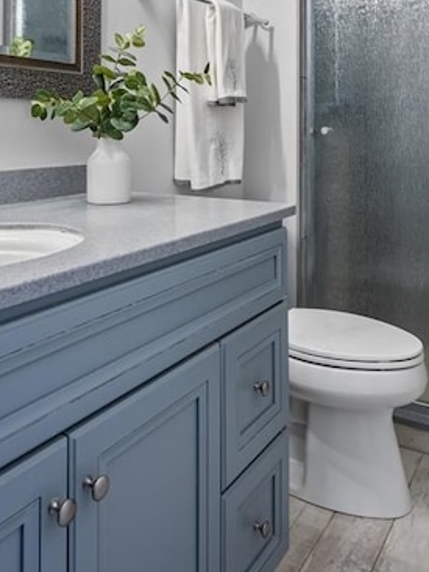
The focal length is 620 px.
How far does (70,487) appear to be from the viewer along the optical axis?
82cm

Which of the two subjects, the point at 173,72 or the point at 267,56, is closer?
the point at 173,72

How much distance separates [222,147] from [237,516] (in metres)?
1.10

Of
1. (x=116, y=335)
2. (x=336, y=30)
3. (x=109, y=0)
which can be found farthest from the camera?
(x=336, y=30)

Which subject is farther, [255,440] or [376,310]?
[376,310]

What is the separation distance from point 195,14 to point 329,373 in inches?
44.0

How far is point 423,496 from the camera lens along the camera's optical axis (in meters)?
1.96

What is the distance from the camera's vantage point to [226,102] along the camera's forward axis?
73.5 inches

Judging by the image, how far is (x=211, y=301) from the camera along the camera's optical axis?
3.58 feet

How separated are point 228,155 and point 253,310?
2.82 ft

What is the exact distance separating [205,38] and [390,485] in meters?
1.42

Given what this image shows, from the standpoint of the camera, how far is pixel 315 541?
1.76m

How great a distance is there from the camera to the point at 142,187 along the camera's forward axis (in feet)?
5.81

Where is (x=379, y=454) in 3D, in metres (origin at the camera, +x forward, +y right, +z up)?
(1.86, 0.47, -0.46)

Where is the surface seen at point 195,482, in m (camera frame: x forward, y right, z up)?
(1.11, -0.03, -0.32)

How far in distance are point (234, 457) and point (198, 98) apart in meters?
1.05

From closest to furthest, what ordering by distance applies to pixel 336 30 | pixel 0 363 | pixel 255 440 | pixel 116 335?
1. pixel 0 363
2. pixel 116 335
3. pixel 255 440
4. pixel 336 30

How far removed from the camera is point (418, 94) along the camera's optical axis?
2063 millimetres

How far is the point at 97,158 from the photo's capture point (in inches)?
53.6

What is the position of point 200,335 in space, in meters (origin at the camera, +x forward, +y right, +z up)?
(1.06, -0.02, -0.08)

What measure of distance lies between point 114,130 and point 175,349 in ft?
2.00

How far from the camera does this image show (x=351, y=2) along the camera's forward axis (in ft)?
6.93

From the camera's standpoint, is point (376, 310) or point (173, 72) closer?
point (173, 72)
